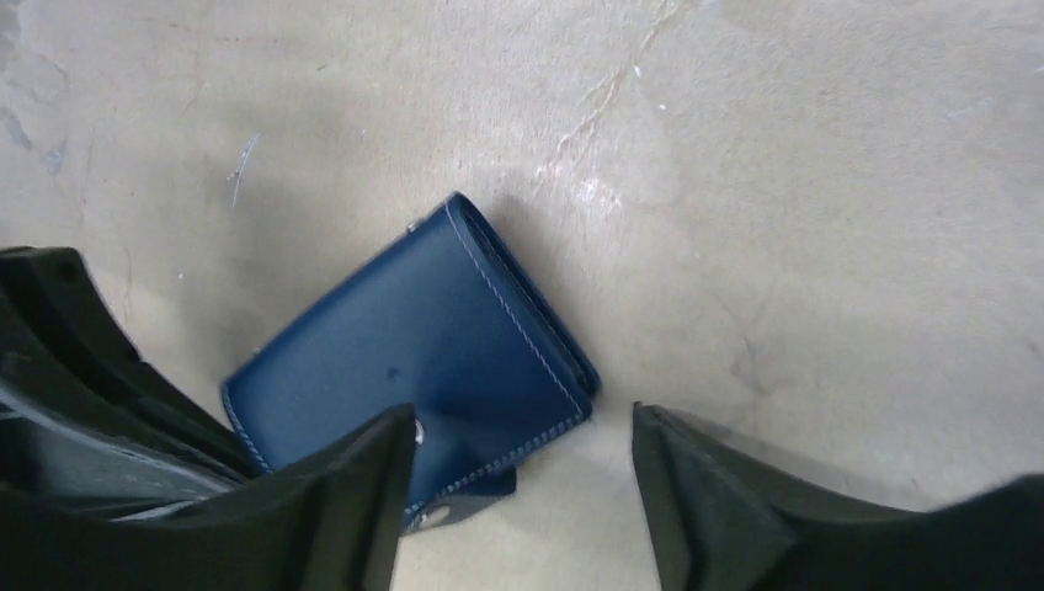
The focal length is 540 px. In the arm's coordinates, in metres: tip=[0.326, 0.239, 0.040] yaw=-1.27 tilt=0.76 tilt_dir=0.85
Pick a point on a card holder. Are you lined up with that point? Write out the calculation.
Card holder: at (436, 333)
Spot straight below the gripper: (526, 396)
Offset right in the image ≈ -0.026 m
Offset up in the image ≈ 0.017 m
Image right, in the arm's axes = (cos(yaw), sin(yaw)) = (cos(-1.27), sin(-1.27)) = (0.296, -0.955)
Image up, in the arm's axes = (-sin(yaw), cos(yaw)) = (0.955, 0.296)
Move = offset right × image right + offset up × image up = -0.026 × (0.296, -0.955) + 0.017 × (0.955, 0.296) = (0.009, 0.030) m
Target = tip + move = (0.326, 0.239) + (0.009, 0.030) = (0.335, 0.269) m
Distance to move = √(0.009² + 0.030²) = 0.031 m
Lined up (within 0.02 m)? 0.031 ≥ 0.02, so no
